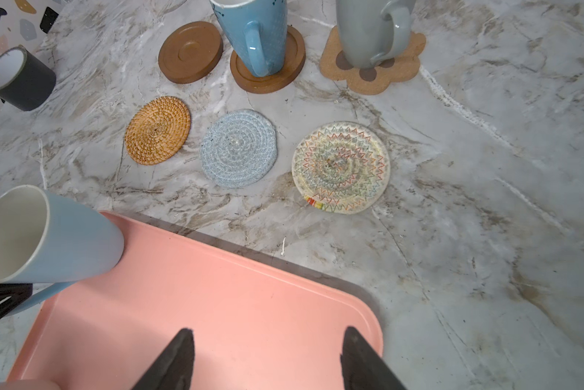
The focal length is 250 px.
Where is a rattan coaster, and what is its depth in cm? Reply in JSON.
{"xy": [157, 130], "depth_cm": 36.4}
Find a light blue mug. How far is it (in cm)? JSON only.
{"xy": [46, 235], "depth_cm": 21.3}
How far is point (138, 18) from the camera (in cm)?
47.1
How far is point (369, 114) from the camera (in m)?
0.297
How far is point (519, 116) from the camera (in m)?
0.256
